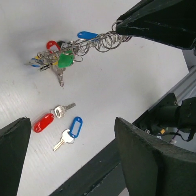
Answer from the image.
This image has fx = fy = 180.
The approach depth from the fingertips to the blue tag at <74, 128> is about 10.5 cm.
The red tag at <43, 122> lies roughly 19.1 cm from the fingertips.
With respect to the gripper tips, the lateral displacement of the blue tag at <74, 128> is 0.2 cm right.
